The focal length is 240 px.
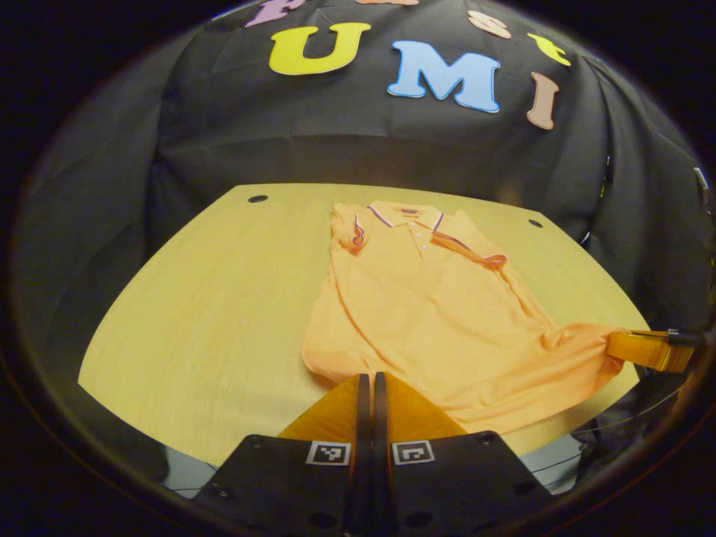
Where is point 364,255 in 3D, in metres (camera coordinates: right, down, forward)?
(0.011, -0.025, 0.408)

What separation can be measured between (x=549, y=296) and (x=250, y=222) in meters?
0.656

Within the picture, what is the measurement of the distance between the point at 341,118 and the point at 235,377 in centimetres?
78.9

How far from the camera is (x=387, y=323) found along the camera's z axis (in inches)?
11.29

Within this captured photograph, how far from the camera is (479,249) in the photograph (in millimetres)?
417

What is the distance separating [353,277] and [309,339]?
0.133m

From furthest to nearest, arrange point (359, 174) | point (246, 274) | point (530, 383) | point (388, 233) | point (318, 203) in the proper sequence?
point (359, 174) > point (318, 203) > point (388, 233) > point (246, 274) > point (530, 383)

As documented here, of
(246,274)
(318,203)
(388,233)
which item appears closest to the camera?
(246,274)

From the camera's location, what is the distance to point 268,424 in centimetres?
17.0

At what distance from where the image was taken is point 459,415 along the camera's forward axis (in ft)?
0.580

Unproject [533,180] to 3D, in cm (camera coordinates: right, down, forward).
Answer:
(65.0, -38.6, 65.5)

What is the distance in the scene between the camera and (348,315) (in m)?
0.296

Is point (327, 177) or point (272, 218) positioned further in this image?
point (327, 177)

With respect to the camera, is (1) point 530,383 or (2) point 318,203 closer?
(1) point 530,383

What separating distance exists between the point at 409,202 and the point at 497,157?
1.281ft

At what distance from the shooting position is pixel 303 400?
19.8 centimetres

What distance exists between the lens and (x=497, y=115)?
0.522m

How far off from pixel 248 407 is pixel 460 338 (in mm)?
261

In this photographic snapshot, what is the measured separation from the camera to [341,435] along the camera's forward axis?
73 mm

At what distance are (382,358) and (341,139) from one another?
72.1 cm

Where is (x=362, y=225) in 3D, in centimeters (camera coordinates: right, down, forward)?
(0.9, -10.0, 48.3)

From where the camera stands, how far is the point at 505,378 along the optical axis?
0.682 ft

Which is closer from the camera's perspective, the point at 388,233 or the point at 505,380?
the point at 505,380
